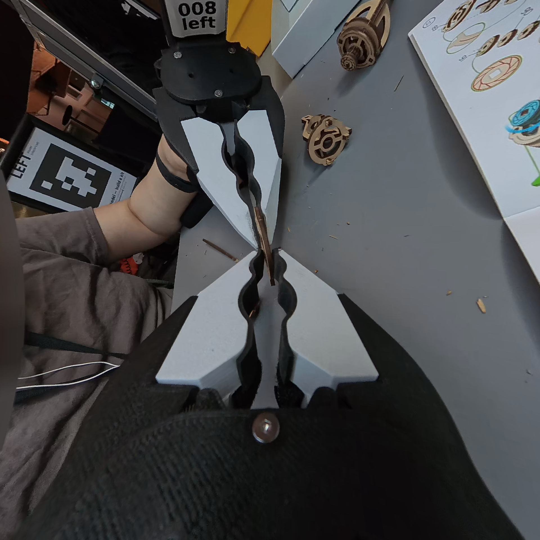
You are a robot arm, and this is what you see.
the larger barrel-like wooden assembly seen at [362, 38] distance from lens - 15.6 centimeters
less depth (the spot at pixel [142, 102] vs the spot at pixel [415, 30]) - the spot at pixel [415, 30]
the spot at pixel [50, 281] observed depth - 32.4 centimeters
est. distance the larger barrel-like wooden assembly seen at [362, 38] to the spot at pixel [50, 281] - 44.8 centimeters
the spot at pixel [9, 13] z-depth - 316.2 centimeters
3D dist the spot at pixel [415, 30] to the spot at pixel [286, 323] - 20.4 centimeters
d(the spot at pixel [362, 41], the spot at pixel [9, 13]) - 586.6 centimeters
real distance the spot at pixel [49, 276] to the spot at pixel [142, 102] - 55.7 centimeters
